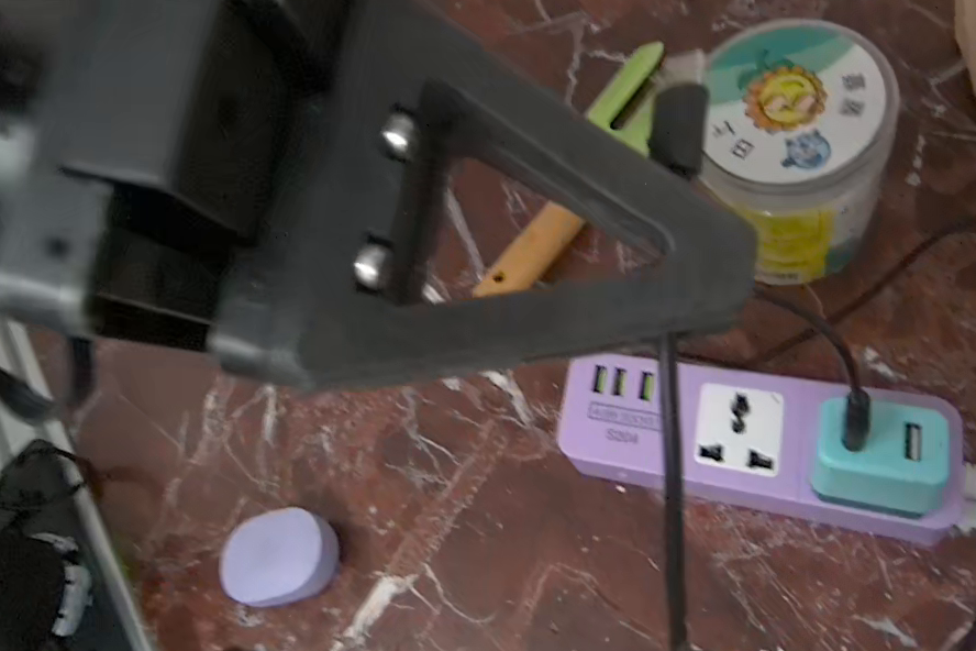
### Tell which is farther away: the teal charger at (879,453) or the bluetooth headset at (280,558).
bluetooth headset

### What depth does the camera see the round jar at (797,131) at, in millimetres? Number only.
305

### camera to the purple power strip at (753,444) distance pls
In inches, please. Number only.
12.4

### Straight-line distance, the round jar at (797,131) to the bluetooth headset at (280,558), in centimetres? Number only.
30.7

